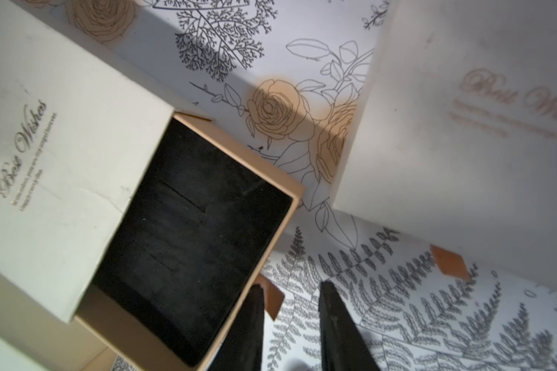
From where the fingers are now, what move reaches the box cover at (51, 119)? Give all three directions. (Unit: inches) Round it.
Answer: 4 left, then 2 up, then 1 forward
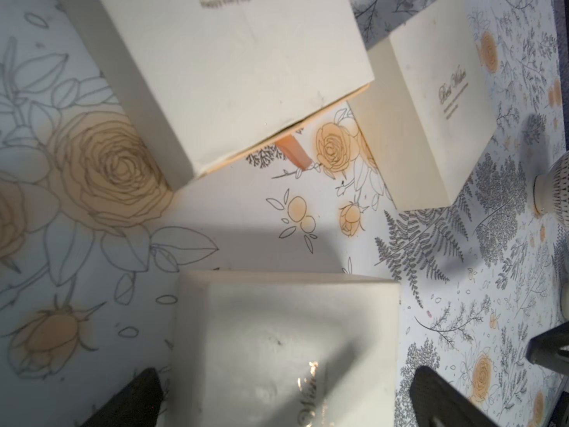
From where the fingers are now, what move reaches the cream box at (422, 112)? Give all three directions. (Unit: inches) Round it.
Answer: 3 right, then 3 up, then 3 forward
